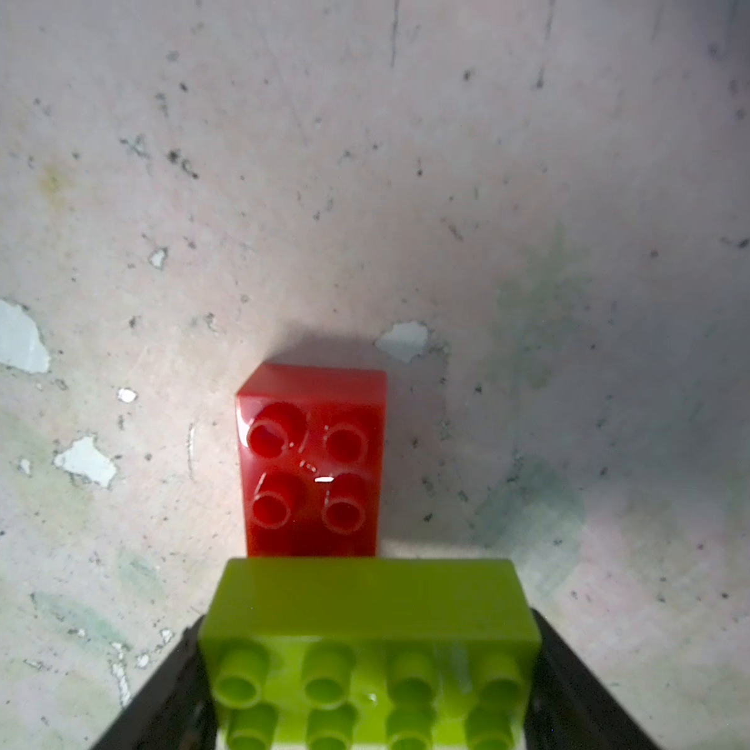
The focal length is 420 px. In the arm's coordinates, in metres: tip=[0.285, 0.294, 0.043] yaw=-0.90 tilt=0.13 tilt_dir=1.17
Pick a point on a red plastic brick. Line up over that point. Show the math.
Red plastic brick: pixel (310, 461)
Where the gripper would land: (360, 627)
Gap right in the image ≈ -0.010 m
Gap up in the image ≈ 0.039 m
Image right, in the arm's axes = (cos(yaw), sin(yaw)) = (cos(-0.90), sin(-0.90)) = (0.622, -0.783)
Image up, in the arm's axes = (-sin(yaw), cos(yaw)) = (0.783, 0.622)
Move = gap right · image right + gap up · image up = -0.010 · (0.622, -0.783) + 0.039 · (0.783, 0.622) = (0.024, 0.032) m
Goal = tip + move = (0.285, 0.294) + (0.024, 0.032) = (0.309, 0.326) m
Length of the move = √(0.024² + 0.032²) = 0.040 m
Already lined up (within 0.02 m)? 0.040 ≥ 0.02, so no
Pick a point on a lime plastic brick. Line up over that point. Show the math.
Lime plastic brick: pixel (370, 649)
Where the gripper would land: (360, 627)
Gap right in the image ≈ 0.003 m
Gap up in the image ≈ 0.020 m (measured parallel to the ground, though from here the point appears below the landing spot)
Image right, in the arm's axes = (cos(yaw), sin(yaw)) = (cos(-0.90), sin(-0.90)) = (0.622, -0.783)
Image up, in the arm's axes = (-sin(yaw), cos(yaw)) = (0.783, 0.622)
Move = gap right · image right + gap up · image up = 0.003 · (0.622, -0.783) + 0.020 · (0.783, 0.622) = (0.018, 0.010) m
Goal = tip + move = (0.285, 0.294) + (0.018, 0.010) = (0.303, 0.304) m
Length of the move = √(0.018² + 0.010²) = 0.021 m
Already lined up (within 0.02 m)? 0.021 ≥ 0.02, so no
